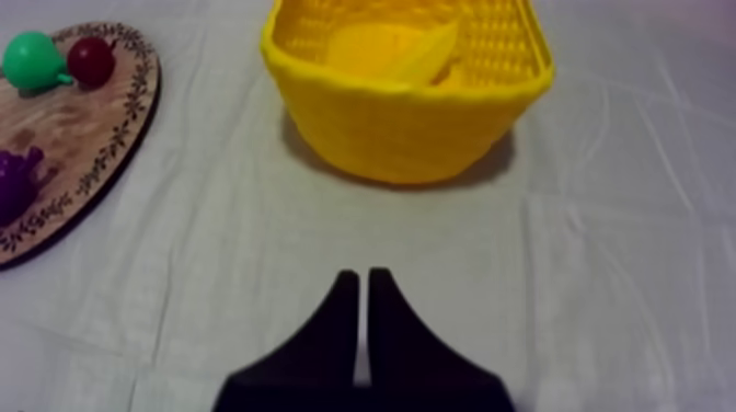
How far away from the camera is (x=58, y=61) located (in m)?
0.322

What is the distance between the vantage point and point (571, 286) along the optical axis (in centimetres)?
27.6

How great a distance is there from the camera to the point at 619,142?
1.172 ft

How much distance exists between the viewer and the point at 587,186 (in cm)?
32.5

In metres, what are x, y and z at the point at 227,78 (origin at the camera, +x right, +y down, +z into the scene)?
(-0.136, -0.115, 0.350)

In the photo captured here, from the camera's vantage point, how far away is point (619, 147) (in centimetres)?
35.4

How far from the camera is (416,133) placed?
0.789ft

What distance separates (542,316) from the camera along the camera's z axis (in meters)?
0.263

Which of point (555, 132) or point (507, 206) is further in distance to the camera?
point (555, 132)

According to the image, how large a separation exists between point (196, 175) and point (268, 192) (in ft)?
0.193

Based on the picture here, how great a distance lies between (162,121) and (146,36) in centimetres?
14.1

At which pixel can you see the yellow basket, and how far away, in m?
[405, 125], 0.234 m

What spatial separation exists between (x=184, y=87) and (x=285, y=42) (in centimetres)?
13.2

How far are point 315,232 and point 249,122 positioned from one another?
115mm

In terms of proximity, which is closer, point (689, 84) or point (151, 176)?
point (151, 176)

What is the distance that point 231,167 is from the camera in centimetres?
30.2

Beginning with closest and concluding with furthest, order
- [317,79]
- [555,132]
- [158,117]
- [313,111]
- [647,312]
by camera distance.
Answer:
[317,79], [313,111], [647,312], [158,117], [555,132]

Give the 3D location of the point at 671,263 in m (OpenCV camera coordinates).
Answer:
(0.245, 0.047, 0.294)
